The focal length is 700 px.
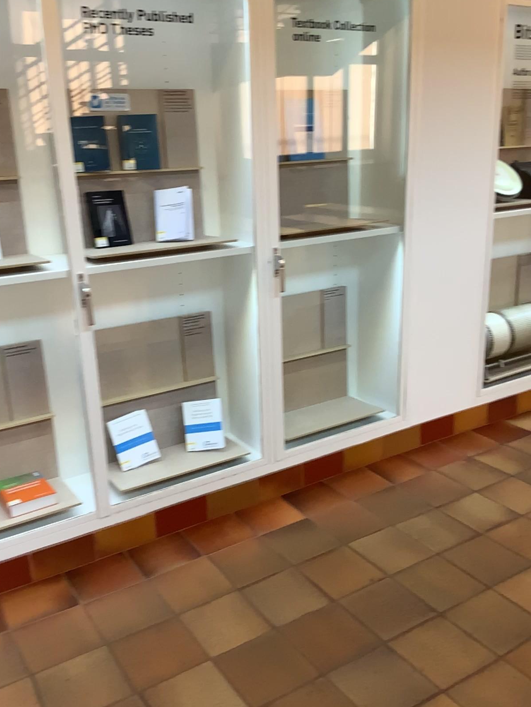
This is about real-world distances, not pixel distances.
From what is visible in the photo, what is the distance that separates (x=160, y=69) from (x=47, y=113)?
52 centimetres

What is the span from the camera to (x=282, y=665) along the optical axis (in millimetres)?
2199

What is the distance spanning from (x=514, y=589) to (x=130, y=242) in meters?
1.93

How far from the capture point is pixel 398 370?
349cm

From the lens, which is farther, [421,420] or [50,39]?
[421,420]

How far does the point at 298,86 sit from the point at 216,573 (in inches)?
85.5

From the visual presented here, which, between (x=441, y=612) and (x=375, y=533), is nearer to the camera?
(x=441, y=612)

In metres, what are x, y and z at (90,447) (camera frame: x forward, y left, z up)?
(2.68, 0.67, -0.36)

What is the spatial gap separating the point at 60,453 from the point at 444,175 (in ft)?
7.14

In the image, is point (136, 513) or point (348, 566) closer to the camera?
point (348, 566)

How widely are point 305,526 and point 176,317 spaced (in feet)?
3.51

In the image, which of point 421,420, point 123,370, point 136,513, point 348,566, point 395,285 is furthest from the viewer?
point 421,420

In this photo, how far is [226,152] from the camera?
299 cm

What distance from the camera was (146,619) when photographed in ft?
7.96

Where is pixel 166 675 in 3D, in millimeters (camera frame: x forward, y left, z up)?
(2170, 302, -984)

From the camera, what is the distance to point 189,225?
9.86 ft

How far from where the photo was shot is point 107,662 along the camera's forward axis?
2231mm

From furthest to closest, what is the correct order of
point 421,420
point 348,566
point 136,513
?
1. point 421,420
2. point 136,513
3. point 348,566

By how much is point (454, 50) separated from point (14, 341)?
7.62 ft

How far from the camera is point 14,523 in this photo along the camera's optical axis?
8.83ft

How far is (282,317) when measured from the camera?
347 cm

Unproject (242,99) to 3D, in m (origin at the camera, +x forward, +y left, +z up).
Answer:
(2.75, 0.09, 1.00)

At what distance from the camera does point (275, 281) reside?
3.02m
